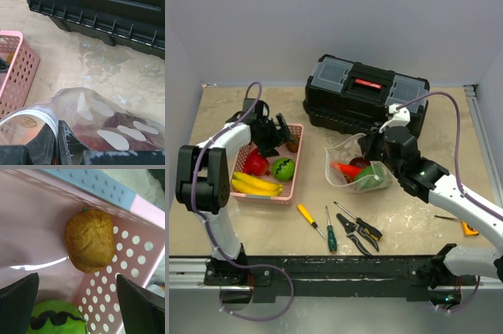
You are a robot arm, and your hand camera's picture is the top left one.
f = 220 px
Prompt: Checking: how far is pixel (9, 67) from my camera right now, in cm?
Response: 38.1 centimetres from the camera.

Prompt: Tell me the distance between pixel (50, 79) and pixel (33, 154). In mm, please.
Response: Close to 368 millimetres.

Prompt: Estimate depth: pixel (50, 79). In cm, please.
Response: Around 44.6 centimetres.

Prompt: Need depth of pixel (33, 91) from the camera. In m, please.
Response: I'd say 0.448 metres.

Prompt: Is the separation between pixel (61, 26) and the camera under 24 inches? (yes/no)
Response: Yes

